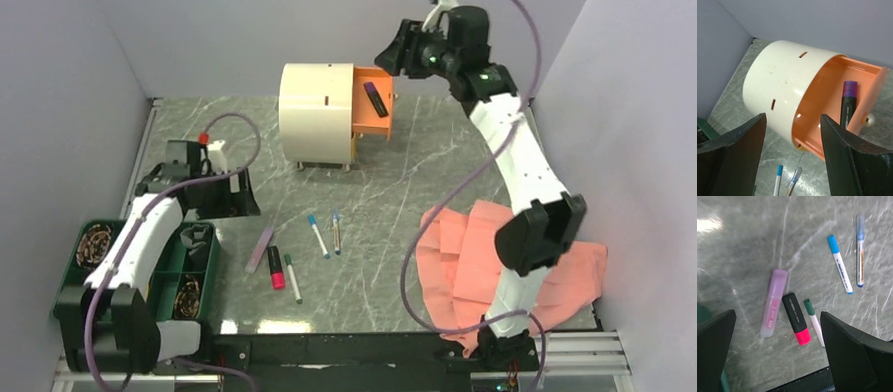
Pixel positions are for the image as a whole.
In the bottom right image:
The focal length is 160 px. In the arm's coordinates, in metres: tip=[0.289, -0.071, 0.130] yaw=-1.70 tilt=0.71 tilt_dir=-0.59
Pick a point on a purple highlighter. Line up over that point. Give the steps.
Purple highlighter: pixel (773, 303)
Spot straight below the gripper: (754, 288)
Error right in the picture ~ 0.026 m
Error up in the picture ~ -0.024 m
Picture right, in the arm's axes = (cos(yaw), sin(yaw)) = (cos(-1.70), sin(-1.70)) = (-0.129, -0.992)
Picture up, in the arm's axes = (-sin(yaw), cos(yaw)) = (0.992, -0.129)
Move = error right * picture right + error up * picture up = 0.026 * (-0.129, -0.992) + (-0.024) * (0.992, -0.129) = (-0.027, -0.023) m
Goal = tip + move = (0.289, -0.071) + (-0.027, -0.023) = (0.262, -0.094) m
Distance to move = sqrt((-0.027)**2 + (-0.023)**2) = 0.035 m
Lined up to begin with (within 0.02 m)? 0.035 >= 0.02, so no
